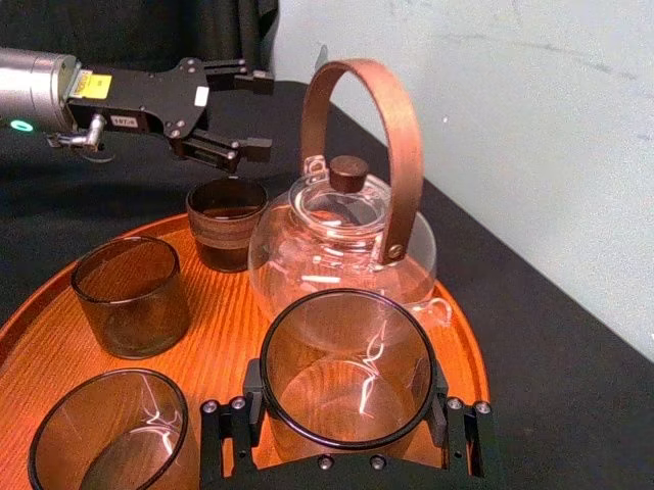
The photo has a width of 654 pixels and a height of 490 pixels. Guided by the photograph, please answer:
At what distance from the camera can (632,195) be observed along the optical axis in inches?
11.71

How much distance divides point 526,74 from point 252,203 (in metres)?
0.270

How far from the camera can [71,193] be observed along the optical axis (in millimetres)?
446

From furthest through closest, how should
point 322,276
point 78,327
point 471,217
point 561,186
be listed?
point 471,217 → point 561,186 → point 78,327 → point 322,276

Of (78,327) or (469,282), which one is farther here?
(469,282)

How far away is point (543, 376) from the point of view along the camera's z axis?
291mm

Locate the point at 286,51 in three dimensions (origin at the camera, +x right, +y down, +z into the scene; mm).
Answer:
(-92, -433, 865)

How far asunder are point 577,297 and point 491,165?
0.500 feet

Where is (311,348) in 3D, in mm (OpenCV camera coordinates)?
(-9, 47, 196)

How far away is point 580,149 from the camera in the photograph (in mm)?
324

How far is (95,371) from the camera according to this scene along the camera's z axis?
27.4 centimetres

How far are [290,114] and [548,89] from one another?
1.351 ft

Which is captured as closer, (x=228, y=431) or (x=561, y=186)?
(x=228, y=431)

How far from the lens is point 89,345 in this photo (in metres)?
0.290

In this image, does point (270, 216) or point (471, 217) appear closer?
point (270, 216)

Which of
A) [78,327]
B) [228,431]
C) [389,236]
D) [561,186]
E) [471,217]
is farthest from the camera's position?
[471,217]

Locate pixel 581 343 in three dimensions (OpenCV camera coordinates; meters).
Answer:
(0.199, 0.073, 0.314)

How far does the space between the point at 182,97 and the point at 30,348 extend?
0.217 metres

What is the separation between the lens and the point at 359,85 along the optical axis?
0.618 m

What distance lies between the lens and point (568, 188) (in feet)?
1.121

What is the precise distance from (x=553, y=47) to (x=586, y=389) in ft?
0.882

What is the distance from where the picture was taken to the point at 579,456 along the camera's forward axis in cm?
24.6

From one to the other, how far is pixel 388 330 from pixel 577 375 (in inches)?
7.63
